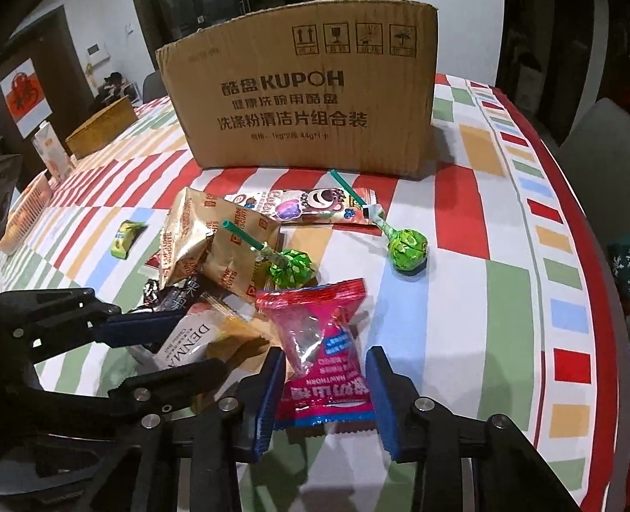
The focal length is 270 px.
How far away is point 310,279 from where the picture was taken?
158 millimetres

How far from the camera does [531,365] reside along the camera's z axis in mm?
109

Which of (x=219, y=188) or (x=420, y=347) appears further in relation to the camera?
(x=219, y=188)

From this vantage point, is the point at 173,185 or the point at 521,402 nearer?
the point at 521,402

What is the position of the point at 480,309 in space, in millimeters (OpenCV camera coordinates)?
(100, 30, 137)

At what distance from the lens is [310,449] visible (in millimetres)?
105

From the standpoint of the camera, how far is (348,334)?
11.1 cm

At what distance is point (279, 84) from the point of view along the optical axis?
173 mm

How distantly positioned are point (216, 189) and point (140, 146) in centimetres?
32.3

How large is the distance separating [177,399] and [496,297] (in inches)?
7.26

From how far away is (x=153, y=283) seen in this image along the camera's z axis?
157 mm

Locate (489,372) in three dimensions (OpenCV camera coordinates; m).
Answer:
(0.096, 0.062, 0.114)

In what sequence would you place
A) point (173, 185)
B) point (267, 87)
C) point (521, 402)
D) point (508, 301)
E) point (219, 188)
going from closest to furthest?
point (521, 402)
point (508, 301)
point (267, 87)
point (219, 188)
point (173, 185)

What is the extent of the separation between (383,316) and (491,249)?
0.323 feet

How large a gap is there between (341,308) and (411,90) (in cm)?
15.2

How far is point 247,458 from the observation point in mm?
58

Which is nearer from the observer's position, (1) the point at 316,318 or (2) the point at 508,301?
(1) the point at 316,318

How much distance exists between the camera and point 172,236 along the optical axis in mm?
139

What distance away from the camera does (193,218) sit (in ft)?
0.455

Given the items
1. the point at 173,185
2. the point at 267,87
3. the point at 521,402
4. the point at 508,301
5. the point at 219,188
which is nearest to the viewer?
the point at 521,402

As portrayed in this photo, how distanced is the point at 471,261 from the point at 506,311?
4.2cm

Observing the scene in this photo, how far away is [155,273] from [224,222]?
0.204 feet

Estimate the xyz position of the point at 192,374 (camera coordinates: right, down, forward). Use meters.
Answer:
(-0.056, 0.052, 0.103)
